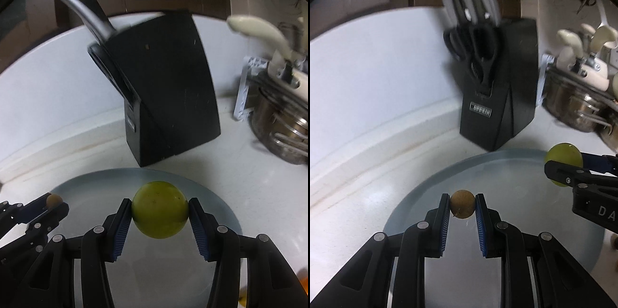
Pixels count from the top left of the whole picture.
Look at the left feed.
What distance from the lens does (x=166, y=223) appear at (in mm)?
93

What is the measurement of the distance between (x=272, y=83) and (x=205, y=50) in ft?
0.499

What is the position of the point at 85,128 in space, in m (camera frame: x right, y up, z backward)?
(-0.143, 0.053, -0.277)

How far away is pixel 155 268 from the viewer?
13.0 cm

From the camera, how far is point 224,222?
0.144 meters

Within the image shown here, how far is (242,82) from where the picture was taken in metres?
0.241

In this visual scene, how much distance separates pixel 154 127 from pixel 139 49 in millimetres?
107

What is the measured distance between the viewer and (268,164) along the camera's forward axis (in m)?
0.218

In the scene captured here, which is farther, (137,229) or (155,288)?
(137,229)

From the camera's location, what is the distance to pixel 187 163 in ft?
0.804

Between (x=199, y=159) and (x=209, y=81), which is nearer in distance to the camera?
(x=209, y=81)

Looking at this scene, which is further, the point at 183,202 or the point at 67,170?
the point at 67,170

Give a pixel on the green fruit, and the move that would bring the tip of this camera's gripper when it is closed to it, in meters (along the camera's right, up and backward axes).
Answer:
[159, 209], offset (-0.003, 0.007, 0.032)

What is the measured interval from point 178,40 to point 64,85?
210mm

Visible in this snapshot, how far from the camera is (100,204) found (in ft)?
0.650

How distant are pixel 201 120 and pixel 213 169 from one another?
0.274ft

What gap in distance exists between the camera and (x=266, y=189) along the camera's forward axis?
18.4 centimetres

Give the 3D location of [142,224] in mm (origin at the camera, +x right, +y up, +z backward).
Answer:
(-9, -52, -98)
